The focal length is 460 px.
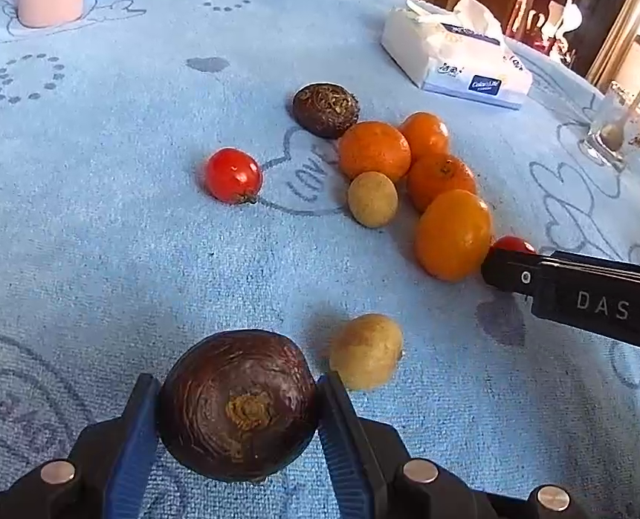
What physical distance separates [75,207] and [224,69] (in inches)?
6.41

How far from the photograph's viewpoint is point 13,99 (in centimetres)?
21.1

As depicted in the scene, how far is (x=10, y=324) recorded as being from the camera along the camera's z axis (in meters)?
0.14

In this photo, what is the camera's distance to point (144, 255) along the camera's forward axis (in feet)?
0.58

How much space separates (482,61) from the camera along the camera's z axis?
35.9 cm

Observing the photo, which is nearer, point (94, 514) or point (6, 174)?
point (94, 514)

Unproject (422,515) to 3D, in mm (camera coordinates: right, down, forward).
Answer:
(19, 43, 68)

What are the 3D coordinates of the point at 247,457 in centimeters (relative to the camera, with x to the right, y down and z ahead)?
(-1.6, 4.9, 10.4)

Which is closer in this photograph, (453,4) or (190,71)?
(190,71)

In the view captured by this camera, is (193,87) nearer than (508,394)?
No

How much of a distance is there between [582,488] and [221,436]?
0.16m

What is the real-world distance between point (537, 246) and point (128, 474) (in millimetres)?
261

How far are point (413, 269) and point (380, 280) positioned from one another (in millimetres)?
21

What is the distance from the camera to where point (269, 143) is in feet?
0.83

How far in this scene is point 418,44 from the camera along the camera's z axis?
0.36 meters

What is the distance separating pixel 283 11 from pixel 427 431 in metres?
0.40

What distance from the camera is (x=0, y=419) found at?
0.374 ft

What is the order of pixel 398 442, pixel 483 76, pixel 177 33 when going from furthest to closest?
pixel 483 76
pixel 177 33
pixel 398 442

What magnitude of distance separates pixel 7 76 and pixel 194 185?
0.16 m

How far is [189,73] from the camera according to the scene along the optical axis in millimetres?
279

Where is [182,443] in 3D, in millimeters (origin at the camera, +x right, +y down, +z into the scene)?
(-32, 45, 102)

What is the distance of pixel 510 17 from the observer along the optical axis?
1.24 meters

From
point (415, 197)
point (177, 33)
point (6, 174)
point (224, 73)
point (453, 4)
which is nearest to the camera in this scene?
point (6, 174)
